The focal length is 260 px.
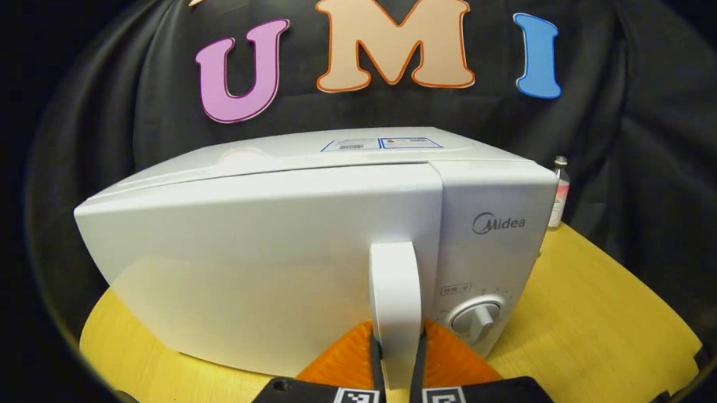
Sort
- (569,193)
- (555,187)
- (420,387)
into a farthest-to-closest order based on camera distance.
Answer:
(569,193) > (555,187) > (420,387)

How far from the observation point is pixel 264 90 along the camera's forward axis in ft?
1.746

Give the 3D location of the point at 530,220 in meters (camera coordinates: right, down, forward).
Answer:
(0.090, 0.011, 0.109)

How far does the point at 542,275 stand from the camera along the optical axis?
0.314m

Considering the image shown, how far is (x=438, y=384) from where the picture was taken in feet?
0.219

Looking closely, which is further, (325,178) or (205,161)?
(205,161)

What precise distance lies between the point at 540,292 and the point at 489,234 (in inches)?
11.77

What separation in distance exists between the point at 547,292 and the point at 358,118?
1.773 feet

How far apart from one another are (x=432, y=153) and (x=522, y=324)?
0.937 feet

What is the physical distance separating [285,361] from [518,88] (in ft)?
2.300

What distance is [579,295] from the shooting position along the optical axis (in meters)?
0.246

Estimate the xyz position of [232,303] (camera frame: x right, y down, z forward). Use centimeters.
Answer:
(-8.5, 7.2, 13.6)

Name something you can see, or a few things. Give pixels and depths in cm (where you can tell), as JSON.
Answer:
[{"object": "white microwave oven", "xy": [305, 240], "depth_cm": 11.4}, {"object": "yellow worktop", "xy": [602, 335]}]

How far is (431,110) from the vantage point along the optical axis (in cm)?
51.2

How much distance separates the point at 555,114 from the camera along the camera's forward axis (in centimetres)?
46.3

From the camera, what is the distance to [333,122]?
0.553 meters

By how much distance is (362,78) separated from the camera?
498mm

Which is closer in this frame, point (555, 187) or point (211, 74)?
point (555, 187)
